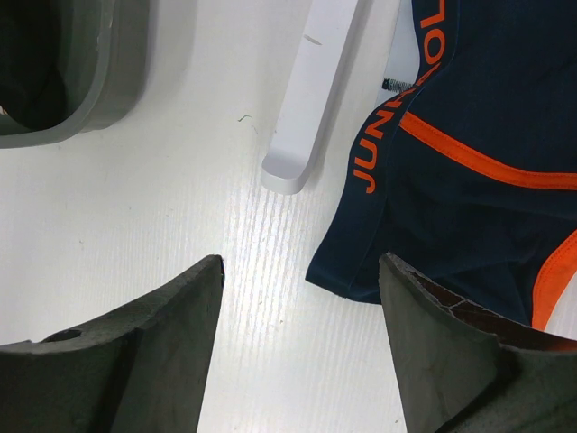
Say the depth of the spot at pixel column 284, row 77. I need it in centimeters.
The depth is 27.3 centimeters.

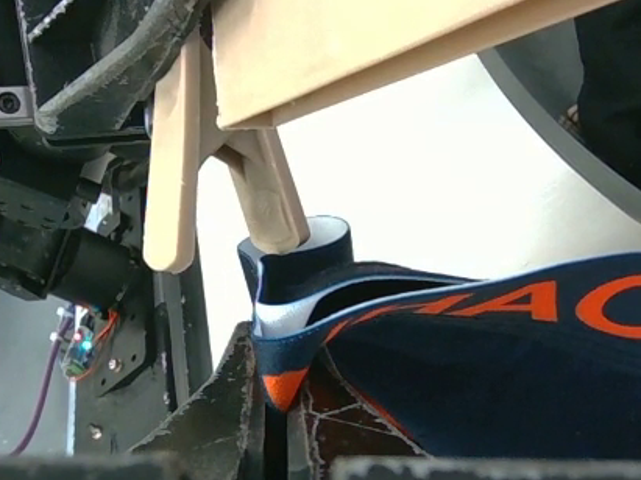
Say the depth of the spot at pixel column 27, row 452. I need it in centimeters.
The depth is 57.6 centimeters.

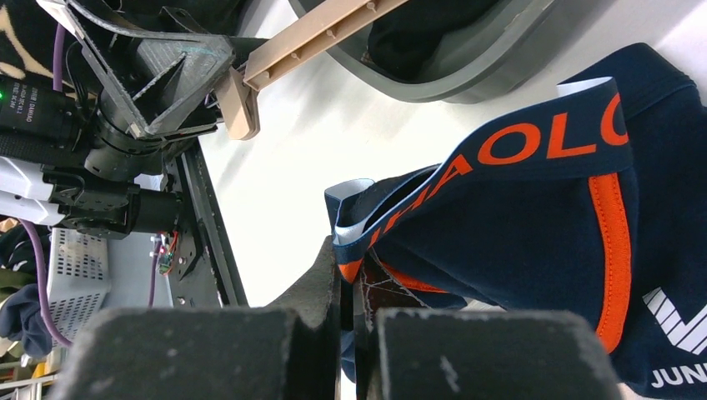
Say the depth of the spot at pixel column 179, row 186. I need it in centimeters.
The depth is 53.9 centimeters.

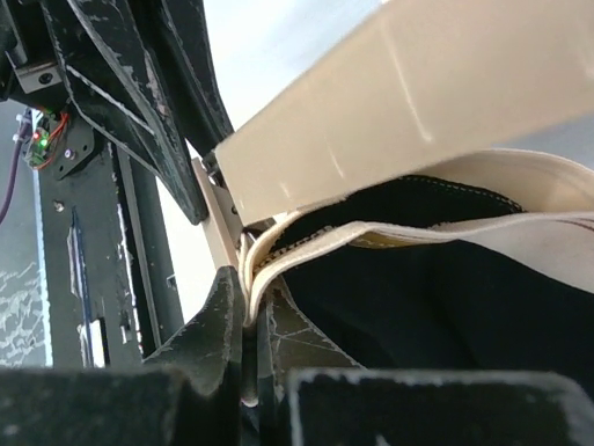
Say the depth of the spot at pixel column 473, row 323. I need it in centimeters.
The depth is 22.2 centimeters.

